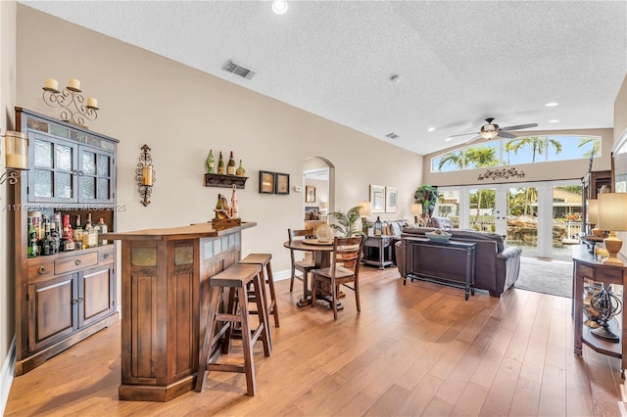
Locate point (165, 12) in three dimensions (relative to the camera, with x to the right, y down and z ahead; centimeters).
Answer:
(-147, -195, 263)

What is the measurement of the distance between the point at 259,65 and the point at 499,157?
285 inches

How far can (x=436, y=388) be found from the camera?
1.88m

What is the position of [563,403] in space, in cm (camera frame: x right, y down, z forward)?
(162, 127, 172)

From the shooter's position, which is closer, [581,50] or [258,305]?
[258,305]

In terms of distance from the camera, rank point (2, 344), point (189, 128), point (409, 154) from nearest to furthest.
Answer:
point (2, 344), point (189, 128), point (409, 154)

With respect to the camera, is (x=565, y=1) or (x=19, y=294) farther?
(x=565, y=1)

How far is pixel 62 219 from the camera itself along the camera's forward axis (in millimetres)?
2576

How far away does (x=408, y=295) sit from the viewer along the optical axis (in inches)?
151

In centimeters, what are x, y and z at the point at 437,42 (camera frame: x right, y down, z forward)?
(148, -198, 318)

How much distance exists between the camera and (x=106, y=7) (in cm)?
257

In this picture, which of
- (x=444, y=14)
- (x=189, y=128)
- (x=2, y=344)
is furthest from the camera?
(x=189, y=128)

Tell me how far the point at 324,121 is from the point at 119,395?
4986 millimetres

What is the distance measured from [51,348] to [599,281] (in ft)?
14.8

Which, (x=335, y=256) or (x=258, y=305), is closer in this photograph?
(x=258, y=305)

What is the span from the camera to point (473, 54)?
3.33m

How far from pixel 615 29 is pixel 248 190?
15.1 ft

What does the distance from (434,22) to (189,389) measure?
402 cm

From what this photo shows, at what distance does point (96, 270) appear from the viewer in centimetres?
258

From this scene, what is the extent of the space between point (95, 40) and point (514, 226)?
30.6ft

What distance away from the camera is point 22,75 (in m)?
2.44

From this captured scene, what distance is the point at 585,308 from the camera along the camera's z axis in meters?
2.60

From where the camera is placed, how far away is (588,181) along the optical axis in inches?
178
